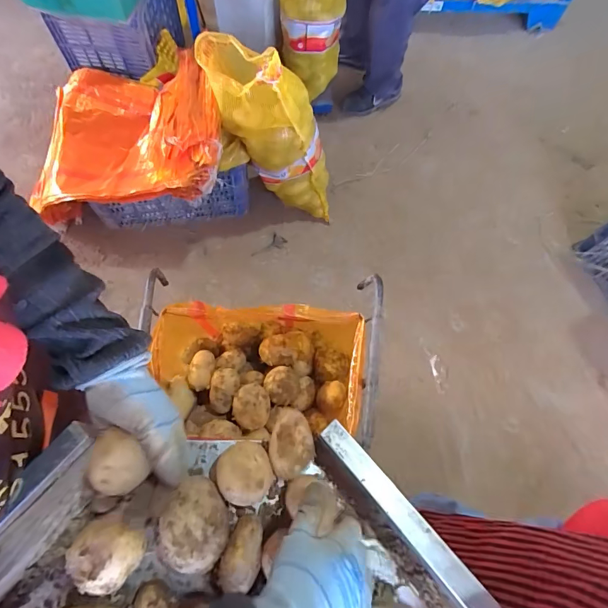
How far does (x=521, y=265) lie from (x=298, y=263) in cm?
77.4

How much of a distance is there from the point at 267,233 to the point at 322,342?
0.747 metres

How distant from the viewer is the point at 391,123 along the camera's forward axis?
160.0cm

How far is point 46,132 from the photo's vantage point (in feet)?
4.829

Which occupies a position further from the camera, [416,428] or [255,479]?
[416,428]

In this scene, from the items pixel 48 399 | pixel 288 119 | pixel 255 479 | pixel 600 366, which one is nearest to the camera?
pixel 255 479

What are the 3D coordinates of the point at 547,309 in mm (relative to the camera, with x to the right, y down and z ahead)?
(821, 14, 1368)

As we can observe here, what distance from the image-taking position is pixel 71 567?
0.391 m

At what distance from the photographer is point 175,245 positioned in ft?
4.615

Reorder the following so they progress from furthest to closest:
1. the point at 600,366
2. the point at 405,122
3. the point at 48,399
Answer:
the point at 405,122 → the point at 600,366 → the point at 48,399

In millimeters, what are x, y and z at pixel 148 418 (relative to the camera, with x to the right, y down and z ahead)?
(-135, 98, 355)

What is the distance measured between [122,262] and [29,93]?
879 mm

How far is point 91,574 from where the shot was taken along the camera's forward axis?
38.2 centimetres

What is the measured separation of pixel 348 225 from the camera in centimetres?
144.4

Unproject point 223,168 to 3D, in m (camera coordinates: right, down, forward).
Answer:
(-0.231, -0.392, 1.110)

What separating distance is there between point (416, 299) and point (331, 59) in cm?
90.2

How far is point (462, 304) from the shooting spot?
1.318 meters

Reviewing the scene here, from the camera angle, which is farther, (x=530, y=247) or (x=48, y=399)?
(x=530, y=247)

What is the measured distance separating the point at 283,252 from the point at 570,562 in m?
1.135

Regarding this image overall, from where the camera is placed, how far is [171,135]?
2.962 ft

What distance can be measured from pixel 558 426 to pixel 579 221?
0.776 meters

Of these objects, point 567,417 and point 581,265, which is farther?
point 581,265

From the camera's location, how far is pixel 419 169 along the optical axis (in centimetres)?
156.6
